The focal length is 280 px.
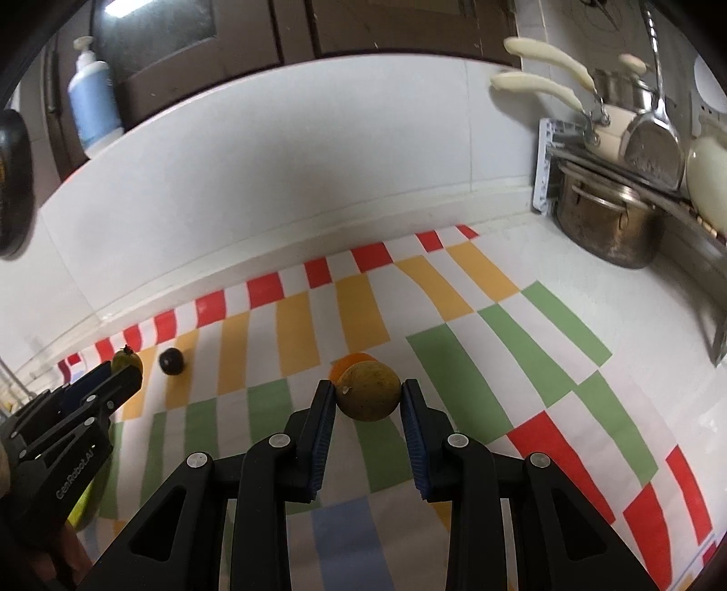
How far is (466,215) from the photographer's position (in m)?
0.367

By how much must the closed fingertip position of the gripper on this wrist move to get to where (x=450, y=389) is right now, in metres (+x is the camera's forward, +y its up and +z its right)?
(0.071, -0.021, 0.062)

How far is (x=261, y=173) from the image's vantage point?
0.870ft

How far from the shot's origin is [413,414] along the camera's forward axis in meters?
0.093

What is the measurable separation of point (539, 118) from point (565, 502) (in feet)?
1.650

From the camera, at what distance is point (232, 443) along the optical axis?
18.6 cm

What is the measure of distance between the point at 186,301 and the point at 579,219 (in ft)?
1.777

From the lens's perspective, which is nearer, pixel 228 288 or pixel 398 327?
pixel 398 327

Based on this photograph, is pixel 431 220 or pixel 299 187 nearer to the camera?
pixel 299 187

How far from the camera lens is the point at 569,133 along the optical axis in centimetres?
29.2

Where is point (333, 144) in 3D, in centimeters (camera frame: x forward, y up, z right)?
(27.1, 18.8, -3.8)

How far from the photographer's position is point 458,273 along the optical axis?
29.9cm

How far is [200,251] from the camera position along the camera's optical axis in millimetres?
293

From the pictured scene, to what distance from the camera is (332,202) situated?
317 mm

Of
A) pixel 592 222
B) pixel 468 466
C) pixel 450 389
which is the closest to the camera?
pixel 468 466

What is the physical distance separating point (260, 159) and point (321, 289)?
0.538 ft

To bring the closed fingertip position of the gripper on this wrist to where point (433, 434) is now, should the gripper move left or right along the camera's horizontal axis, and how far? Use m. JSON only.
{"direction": "right", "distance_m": 0.020}

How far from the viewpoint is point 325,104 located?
0.780 feet

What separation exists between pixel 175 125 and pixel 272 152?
0.120m

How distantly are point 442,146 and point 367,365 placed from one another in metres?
0.322

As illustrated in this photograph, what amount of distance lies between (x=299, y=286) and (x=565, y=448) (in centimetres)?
30.6

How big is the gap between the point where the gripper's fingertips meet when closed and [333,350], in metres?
0.121

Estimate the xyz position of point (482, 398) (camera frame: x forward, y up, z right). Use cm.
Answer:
(19.0, -6.3, 8.5)

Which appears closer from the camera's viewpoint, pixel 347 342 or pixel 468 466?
pixel 468 466

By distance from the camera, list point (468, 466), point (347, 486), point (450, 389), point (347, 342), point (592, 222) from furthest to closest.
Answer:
point (592, 222) → point (347, 342) → point (450, 389) → point (347, 486) → point (468, 466)

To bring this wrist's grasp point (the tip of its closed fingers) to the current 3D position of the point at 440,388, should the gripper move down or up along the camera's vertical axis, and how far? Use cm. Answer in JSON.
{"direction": "down", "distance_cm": 2.1}

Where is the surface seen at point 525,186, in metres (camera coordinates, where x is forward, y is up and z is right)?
(0.380, 0.211, 0.262)
